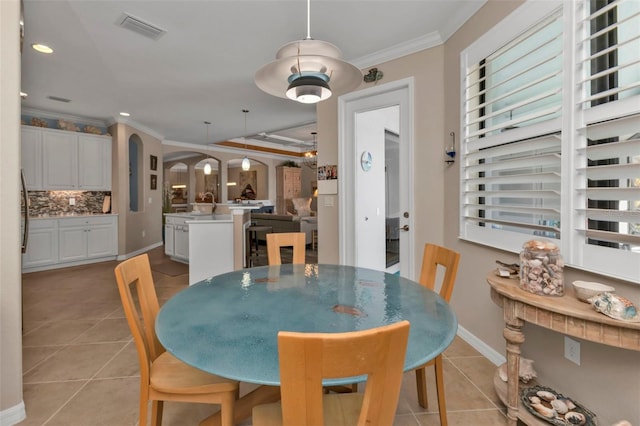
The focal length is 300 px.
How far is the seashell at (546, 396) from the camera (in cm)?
157.2
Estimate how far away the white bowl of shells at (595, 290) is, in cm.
132.7
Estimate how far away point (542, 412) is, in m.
1.467
